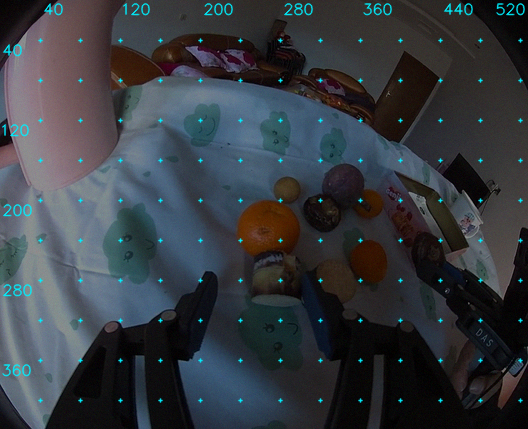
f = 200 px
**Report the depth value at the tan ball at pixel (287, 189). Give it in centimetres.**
18.6

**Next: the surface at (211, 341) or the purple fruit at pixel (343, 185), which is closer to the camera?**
surface at (211, 341)

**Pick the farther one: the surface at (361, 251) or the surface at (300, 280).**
surface at (361, 251)

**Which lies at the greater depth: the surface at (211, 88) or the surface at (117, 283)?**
surface at (211, 88)

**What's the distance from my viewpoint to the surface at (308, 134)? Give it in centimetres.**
26.0

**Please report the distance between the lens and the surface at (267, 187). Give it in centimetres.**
20.7

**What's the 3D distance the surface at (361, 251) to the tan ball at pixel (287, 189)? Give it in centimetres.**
8.8

